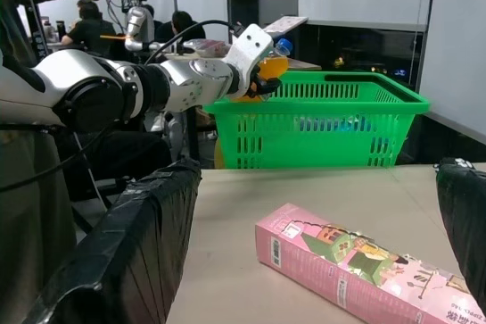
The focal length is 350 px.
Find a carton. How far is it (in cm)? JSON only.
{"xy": [419, 303], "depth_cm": 28.4}
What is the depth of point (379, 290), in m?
0.301
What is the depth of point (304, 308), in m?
0.339
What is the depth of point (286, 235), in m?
0.369
